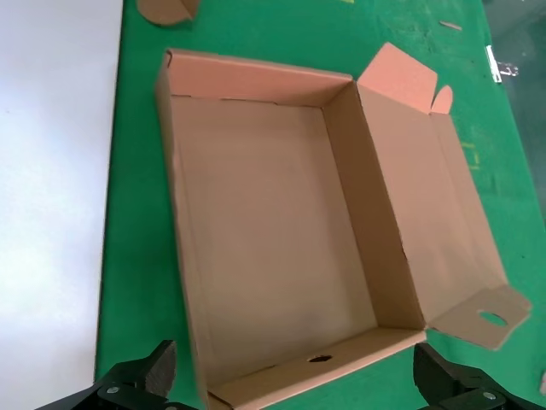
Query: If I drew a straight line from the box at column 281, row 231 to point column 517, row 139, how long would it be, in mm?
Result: 475mm
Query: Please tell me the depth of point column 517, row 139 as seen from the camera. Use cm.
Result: 53.5cm
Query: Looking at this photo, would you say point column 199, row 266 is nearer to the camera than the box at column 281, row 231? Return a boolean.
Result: true
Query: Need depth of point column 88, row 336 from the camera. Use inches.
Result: 8.1in
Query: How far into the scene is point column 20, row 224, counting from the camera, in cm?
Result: 20.4cm
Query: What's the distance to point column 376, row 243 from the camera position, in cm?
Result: 31.0cm
